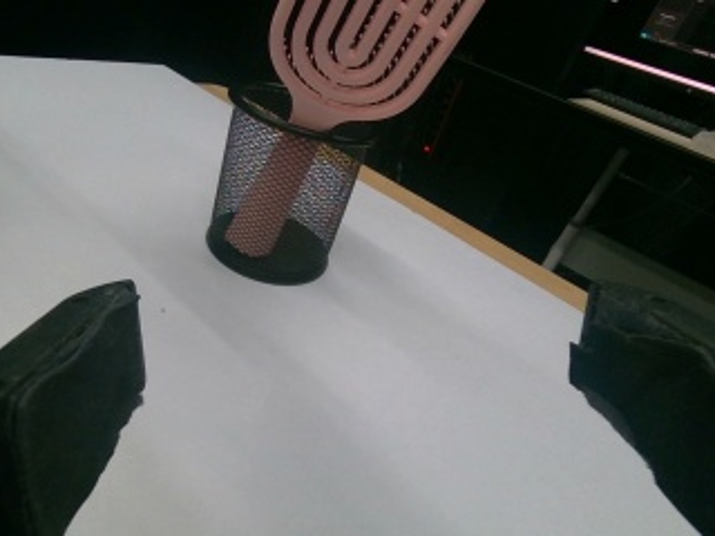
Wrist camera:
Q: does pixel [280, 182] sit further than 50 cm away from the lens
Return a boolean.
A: false
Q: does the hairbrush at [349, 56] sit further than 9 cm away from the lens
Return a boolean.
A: true
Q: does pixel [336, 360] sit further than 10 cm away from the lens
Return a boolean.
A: true
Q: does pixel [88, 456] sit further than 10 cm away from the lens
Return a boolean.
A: false
